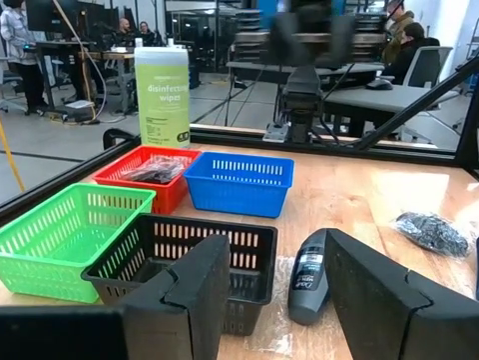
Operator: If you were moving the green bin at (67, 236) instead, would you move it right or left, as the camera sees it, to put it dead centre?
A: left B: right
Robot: B
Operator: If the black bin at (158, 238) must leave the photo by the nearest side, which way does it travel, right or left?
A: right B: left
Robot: B
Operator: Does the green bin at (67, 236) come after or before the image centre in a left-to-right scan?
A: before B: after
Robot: A
